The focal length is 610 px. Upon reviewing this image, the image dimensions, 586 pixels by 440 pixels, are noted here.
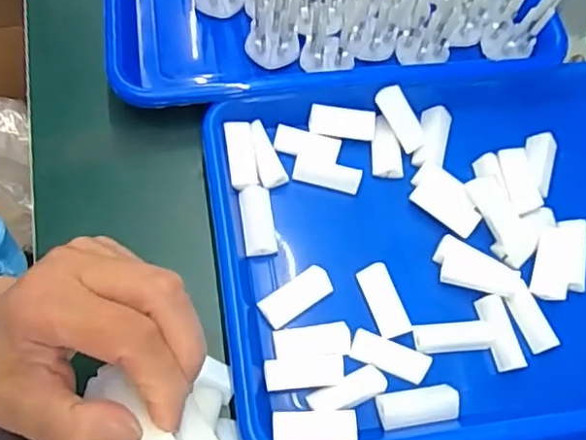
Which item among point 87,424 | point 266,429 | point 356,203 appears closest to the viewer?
point 87,424

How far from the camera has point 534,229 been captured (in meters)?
0.412

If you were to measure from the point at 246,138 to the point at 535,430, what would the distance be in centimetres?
24.8

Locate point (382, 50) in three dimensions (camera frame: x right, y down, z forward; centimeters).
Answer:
(6.6, -12.6, 46.0)

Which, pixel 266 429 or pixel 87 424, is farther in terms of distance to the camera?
pixel 266 429

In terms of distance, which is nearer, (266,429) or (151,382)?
(151,382)

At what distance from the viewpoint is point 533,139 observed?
447 millimetres

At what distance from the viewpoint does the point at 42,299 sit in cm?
21.2

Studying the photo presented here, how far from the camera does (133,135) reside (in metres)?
0.430

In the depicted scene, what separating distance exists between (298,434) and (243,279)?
10.5 centimetres

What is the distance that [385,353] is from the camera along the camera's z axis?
37.1cm

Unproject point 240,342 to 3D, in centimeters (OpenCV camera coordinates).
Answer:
(-3.3, 7.6, 37.3)

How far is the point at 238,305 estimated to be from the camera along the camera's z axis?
38.5 centimetres

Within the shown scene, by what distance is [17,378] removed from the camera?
0.223 meters

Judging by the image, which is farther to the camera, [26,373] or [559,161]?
[559,161]

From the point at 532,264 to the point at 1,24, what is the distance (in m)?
0.636

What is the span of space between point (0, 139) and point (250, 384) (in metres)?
0.491

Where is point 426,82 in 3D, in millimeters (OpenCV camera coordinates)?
(93, -97, 437)

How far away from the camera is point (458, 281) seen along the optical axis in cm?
39.3

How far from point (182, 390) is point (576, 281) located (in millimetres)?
290

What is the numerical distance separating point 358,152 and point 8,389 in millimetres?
280

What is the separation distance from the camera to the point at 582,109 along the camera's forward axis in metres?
0.462

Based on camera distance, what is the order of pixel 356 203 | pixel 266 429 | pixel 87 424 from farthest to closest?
pixel 356 203, pixel 266 429, pixel 87 424
